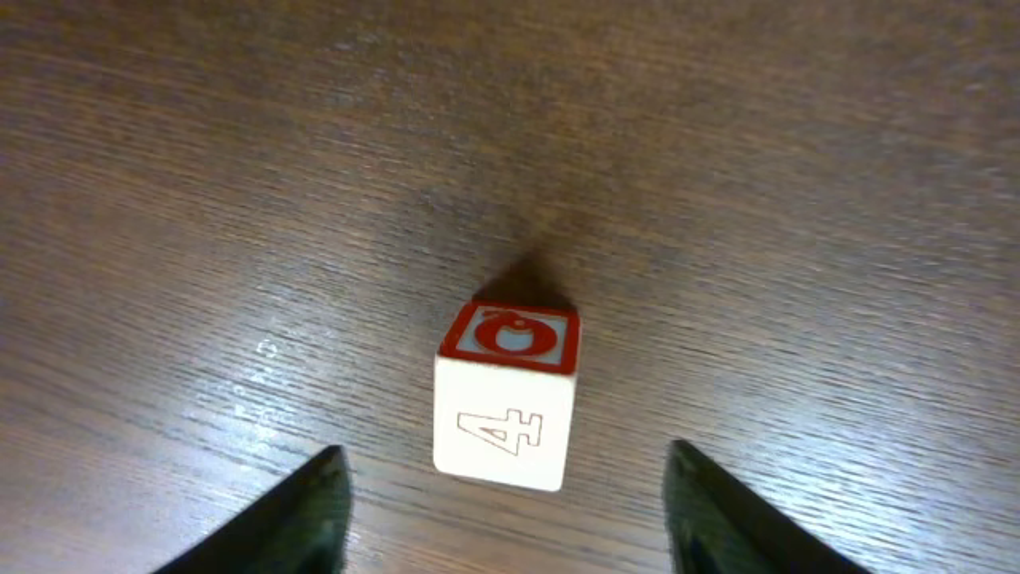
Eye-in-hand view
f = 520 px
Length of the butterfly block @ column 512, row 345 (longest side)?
4.0 centimetres

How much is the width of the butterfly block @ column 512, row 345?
2.8 centimetres

